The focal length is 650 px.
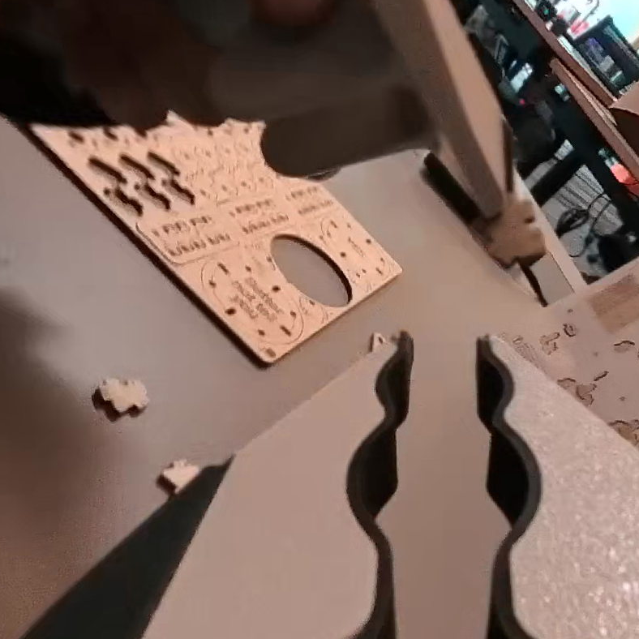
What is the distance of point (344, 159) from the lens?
189 millimetres

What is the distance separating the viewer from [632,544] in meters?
0.07

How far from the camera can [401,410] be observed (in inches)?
4.79

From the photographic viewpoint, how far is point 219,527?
0.281 ft

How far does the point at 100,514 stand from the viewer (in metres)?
0.21

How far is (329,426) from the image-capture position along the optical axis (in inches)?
4.06

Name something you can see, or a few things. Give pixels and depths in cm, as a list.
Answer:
- wooden cut-out sheet (242, 245): 35.2 cm

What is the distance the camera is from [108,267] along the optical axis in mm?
287
